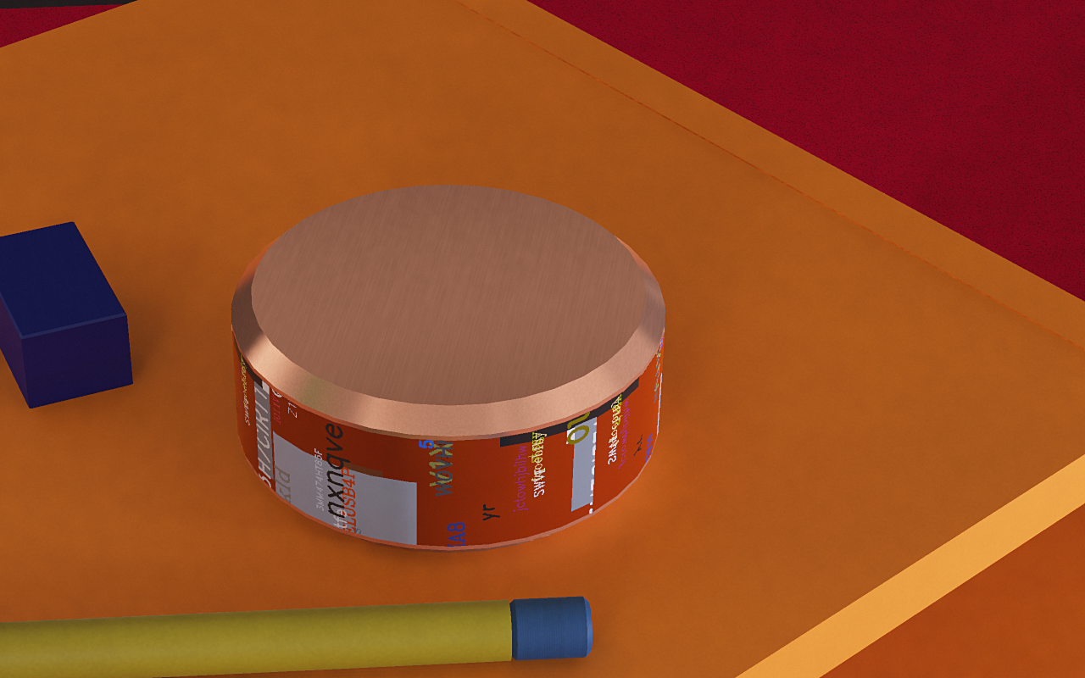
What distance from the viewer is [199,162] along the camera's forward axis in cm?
57.3

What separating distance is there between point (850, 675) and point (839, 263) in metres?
0.13

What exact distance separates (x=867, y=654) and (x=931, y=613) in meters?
0.03

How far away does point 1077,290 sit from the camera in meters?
2.50

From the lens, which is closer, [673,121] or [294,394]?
[294,394]

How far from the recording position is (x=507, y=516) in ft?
1.48

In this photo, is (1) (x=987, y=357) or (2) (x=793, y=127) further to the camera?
(2) (x=793, y=127)

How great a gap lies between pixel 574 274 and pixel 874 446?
7.2 cm

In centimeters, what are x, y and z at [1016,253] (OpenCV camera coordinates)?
(50.3, -9.0, 255.2)

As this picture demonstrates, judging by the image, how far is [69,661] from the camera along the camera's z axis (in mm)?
420

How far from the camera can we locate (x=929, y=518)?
0.47 m

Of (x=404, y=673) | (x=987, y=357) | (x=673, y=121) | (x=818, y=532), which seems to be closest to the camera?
(x=404, y=673)

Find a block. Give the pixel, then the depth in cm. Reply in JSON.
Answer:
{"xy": [59, 318], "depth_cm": 48.7}

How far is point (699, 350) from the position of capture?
51.5 cm

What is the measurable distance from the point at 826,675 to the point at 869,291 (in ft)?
0.45

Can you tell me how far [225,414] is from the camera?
1.616 feet

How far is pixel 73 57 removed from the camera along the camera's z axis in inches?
24.18

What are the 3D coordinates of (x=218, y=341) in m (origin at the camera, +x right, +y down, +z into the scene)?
(-0.069, 0.001, 0.513)
